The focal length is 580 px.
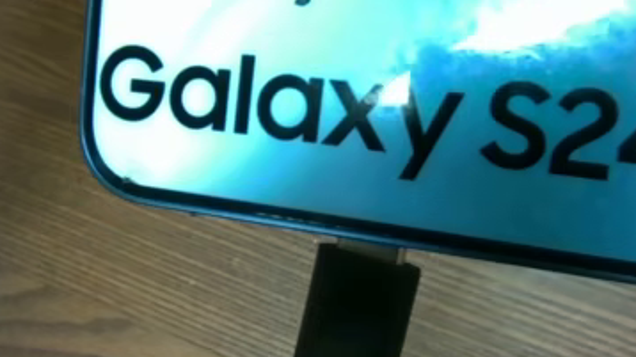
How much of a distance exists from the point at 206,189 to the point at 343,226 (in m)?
0.017

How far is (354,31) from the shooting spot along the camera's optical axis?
6.4 centimetres

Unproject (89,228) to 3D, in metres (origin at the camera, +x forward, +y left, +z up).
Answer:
(0.289, 0.115, -0.025)

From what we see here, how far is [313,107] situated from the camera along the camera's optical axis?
0.066 metres

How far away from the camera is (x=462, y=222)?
0.063m

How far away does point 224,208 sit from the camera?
6.9cm

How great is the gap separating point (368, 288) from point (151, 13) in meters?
0.043

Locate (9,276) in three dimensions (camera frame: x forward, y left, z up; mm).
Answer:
(296, 160, -51)

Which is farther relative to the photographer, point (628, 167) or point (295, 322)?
point (295, 322)

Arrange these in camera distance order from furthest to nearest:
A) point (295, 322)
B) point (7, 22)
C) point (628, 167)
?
point (7, 22)
point (295, 322)
point (628, 167)

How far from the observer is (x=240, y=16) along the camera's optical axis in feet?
0.219

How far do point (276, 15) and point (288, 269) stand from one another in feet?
0.680

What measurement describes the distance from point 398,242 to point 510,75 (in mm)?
22

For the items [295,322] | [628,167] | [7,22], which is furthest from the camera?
[7,22]

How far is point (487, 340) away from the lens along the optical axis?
9.48 inches

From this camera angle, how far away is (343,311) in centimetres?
7.4

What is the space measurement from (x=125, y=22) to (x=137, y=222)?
228 millimetres

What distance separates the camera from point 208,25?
68 mm

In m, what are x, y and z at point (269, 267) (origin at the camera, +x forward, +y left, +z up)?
(0.266, 0.023, -0.041)

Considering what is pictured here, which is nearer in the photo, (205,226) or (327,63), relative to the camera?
(327,63)

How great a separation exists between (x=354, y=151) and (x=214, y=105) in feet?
0.057

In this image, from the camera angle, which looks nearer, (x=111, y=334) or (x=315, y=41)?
(x=315, y=41)

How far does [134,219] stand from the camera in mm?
285
